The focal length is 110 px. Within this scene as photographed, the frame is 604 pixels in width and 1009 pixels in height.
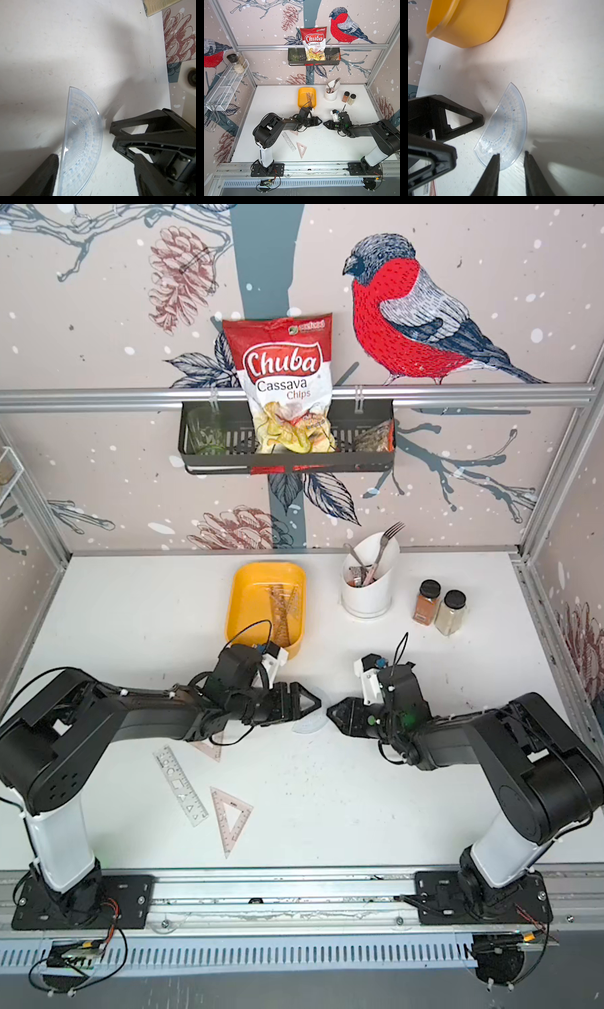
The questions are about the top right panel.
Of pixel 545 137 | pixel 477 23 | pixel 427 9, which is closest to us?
pixel 545 137

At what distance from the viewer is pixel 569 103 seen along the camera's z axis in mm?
83

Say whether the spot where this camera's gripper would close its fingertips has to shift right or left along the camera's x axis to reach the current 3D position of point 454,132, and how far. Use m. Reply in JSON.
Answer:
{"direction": "left", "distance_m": 0.069}

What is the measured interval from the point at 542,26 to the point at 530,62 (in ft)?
0.114

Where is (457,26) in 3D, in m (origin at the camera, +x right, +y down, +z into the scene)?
(-0.058, -0.080, 0.134)

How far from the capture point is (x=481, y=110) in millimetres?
159

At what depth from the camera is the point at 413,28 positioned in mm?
542

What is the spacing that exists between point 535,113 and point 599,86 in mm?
50

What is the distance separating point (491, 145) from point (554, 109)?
3.39 inches

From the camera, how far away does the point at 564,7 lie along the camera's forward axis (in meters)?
0.096

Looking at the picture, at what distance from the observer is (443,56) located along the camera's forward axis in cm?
32.9

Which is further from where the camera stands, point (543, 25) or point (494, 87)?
point (494, 87)

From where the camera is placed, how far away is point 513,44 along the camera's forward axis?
0.435ft

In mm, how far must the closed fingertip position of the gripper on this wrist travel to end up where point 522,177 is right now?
23

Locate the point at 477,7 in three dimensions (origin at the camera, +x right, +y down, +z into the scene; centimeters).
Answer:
(-3.1, -9.3, 12.2)

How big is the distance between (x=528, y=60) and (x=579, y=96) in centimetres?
5.8

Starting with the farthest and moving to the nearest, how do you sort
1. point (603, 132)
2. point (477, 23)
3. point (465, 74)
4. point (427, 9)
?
point (427, 9)
point (465, 74)
point (477, 23)
point (603, 132)

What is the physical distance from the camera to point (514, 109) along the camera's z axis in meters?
0.119

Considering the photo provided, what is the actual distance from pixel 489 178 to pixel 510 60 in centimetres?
11.0

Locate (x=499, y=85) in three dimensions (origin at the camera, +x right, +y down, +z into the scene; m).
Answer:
(-0.008, -0.015, 0.140)

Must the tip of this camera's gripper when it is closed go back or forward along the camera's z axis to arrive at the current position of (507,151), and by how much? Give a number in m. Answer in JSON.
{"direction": "forward", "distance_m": 0.022}

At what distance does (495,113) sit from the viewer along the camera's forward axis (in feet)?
0.455

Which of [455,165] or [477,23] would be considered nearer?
[455,165]

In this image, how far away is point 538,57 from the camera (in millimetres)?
106

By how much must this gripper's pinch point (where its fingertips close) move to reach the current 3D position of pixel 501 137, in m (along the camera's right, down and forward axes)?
(-0.010, -0.007, 0.031)

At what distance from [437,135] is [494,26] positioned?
0.495 feet
